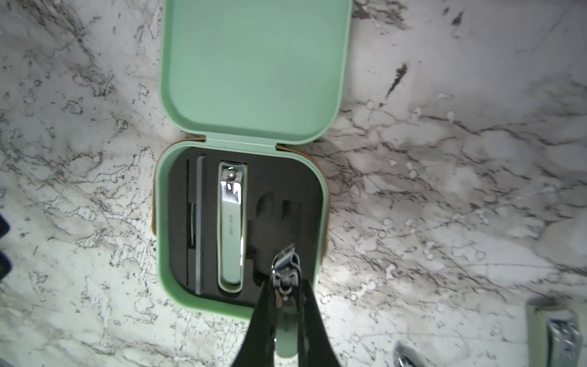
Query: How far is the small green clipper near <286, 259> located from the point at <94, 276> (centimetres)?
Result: 17.8 cm
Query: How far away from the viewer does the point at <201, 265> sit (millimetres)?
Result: 137 mm
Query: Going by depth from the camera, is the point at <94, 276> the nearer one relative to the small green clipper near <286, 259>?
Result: No
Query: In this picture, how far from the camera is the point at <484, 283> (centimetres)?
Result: 13.1 cm
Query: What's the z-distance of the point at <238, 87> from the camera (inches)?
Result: 5.1 in
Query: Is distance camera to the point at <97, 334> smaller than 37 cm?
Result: Yes
